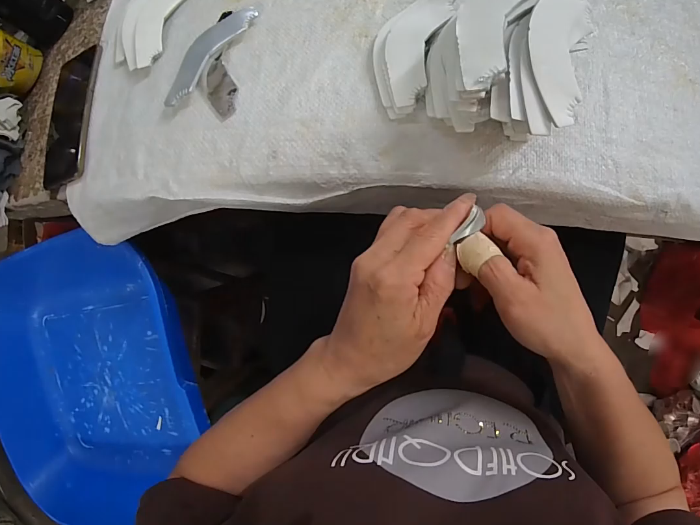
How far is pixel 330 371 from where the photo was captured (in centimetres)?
25.0

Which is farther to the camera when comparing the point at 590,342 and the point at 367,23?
the point at 367,23

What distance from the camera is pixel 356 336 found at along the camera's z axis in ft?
0.770

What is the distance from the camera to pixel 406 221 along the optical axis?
248 mm

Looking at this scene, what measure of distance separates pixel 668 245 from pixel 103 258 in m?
1.338

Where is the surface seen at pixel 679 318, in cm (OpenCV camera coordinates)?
(71.9, 12.3, 65.2)

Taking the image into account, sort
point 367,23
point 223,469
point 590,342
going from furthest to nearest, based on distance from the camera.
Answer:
point 367,23
point 223,469
point 590,342

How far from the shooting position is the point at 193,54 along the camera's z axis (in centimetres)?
32.6

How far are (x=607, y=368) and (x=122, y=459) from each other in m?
0.847

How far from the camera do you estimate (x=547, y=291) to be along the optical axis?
202mm

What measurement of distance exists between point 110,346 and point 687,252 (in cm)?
132.6

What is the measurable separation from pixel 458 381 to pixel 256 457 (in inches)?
7.95

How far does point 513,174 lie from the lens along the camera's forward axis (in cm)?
29.2

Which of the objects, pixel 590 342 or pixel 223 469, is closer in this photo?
pixel 590 342

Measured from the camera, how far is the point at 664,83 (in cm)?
26.7

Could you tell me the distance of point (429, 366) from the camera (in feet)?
1.201

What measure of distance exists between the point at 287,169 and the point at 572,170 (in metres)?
0.236

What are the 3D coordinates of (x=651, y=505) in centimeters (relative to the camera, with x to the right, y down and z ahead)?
(21.0, 18.0, 18.6)

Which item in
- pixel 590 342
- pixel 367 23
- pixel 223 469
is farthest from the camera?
pixel 367 23

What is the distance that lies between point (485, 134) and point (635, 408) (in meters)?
0.240

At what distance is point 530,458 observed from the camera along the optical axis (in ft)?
0.693

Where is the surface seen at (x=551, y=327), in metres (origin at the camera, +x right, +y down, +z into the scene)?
(0.111, 0.036, 0.200)
